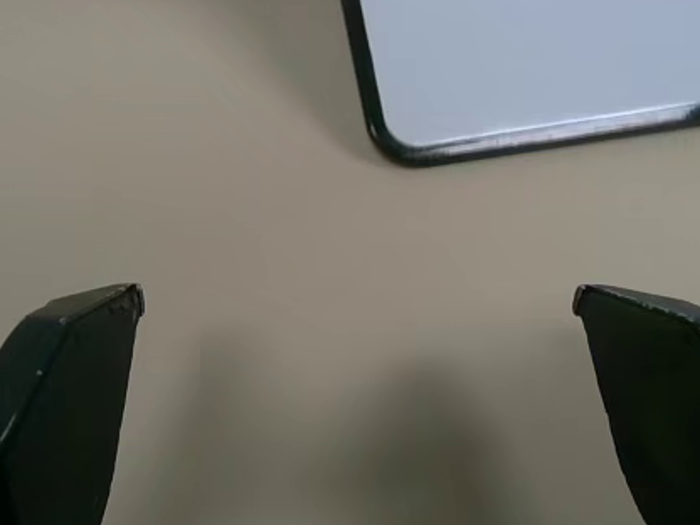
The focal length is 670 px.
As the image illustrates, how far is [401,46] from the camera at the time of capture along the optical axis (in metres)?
0.164

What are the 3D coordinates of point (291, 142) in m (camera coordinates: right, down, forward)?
(-0.015, -0.031, 0.173)

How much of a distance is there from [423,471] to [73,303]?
6.5 centimetres

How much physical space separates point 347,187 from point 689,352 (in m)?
0.099

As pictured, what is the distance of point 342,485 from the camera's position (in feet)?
0.372

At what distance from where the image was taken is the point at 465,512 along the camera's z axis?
0.358ft

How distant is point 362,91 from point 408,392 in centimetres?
7.7

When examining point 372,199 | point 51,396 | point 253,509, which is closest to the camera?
point 51,396

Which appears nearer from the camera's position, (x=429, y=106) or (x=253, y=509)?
(x=253, y=509)

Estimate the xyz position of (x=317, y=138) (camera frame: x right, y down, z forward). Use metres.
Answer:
(-0.009, -0.032, 0.173)

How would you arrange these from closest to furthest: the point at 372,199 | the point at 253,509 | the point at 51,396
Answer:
the point at 51,396 → the point at 253,509 → the point at 372,199

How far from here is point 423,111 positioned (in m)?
0.162

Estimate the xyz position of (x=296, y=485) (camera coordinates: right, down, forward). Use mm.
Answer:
(-9, 38, 113)

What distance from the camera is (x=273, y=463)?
11.5cm

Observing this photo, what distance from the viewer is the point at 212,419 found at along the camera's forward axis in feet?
0.388

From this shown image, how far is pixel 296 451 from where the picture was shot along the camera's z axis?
117 mm

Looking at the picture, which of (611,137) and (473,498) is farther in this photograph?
(611,137)

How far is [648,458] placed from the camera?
0.085 m

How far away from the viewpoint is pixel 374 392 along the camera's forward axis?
0.407ft

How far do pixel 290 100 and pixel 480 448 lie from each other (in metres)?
0.109

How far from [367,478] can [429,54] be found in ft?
0.338

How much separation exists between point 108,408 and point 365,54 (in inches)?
4.38

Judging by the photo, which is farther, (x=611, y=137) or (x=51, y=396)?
(x=611, y=137)
